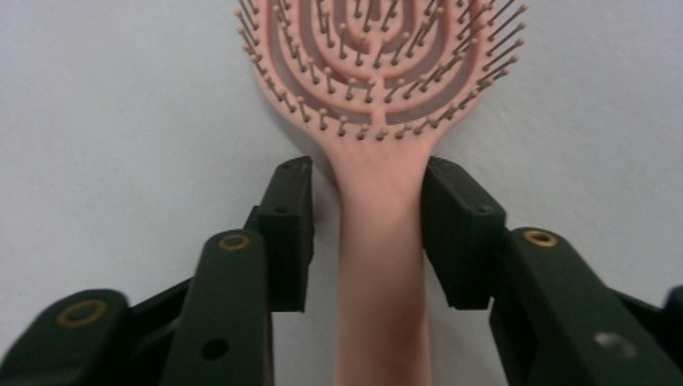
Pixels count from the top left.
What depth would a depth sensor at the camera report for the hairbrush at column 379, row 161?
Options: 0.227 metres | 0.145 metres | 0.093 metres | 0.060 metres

0.093 metres

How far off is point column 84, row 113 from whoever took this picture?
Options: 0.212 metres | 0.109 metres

0.109 metres

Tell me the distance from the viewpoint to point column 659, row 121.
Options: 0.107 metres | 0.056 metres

0.107 metres

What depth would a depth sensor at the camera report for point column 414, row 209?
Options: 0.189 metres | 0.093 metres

0.093 metres

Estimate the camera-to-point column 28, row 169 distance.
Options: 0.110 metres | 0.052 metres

0.110 metres

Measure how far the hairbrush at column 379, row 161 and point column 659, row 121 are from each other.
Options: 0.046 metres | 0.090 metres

0.090 metres

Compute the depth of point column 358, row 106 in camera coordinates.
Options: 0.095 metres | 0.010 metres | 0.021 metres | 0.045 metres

0.095 metres

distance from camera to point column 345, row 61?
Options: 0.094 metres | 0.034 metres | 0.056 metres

0.094 metres

